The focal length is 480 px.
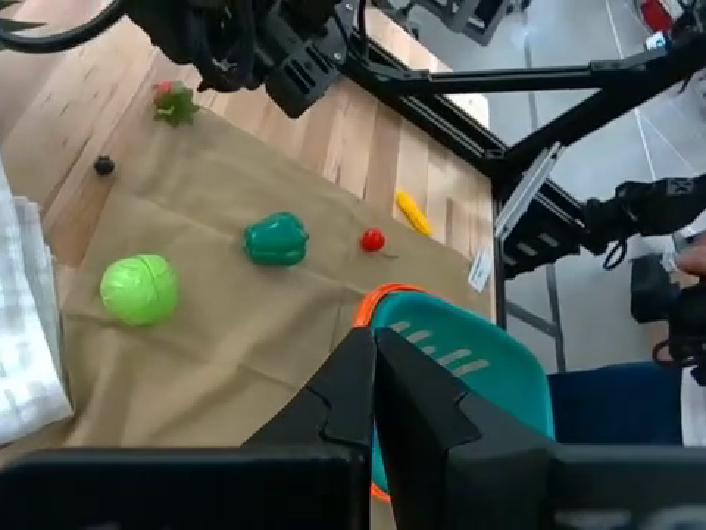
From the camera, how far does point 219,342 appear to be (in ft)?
1.226

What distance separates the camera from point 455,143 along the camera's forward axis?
693 mm

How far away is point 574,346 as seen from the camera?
96.12 inches

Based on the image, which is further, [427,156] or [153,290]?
[427,156]

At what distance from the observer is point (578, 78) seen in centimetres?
58.1

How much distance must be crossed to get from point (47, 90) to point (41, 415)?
0.828 ft

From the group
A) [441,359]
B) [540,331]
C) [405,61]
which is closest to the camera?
[441,359]

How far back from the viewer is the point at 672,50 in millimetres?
543

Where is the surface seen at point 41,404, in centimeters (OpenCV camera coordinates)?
(-18.0, 8.0, 26.6)

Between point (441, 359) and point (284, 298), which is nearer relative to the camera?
point (284, 298)

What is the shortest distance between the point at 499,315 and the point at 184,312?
0.411 meters

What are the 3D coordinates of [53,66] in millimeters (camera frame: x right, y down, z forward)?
(-242, -160, 374)

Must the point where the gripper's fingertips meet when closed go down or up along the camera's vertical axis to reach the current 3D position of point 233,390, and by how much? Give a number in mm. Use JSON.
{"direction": "down", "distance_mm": 78}

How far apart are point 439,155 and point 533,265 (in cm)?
34.3

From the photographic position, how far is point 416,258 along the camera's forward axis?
56.1 centimetres

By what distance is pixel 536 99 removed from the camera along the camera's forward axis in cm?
295.2

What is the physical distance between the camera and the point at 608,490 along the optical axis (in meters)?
0.036

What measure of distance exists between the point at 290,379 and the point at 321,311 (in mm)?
73

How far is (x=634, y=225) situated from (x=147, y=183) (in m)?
0.755

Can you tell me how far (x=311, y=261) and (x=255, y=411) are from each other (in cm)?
15.3

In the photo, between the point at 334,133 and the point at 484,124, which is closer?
the point at 334,133

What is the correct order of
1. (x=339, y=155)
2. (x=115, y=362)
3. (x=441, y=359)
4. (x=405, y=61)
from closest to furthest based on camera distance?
(x=115, y=362), (x=441, y=359), (x=339, y=155), (x=405, y=61)

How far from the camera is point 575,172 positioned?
9.483ft

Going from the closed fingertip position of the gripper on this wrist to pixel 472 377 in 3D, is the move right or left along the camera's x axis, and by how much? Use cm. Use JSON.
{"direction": "right", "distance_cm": 11.7}

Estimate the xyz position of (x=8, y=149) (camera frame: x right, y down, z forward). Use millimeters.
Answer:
(-248, -83, 331)

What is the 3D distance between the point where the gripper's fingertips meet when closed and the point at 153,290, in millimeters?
254

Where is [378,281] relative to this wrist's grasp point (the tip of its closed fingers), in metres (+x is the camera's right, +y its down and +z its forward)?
(0.020, -0.002, 0.399)
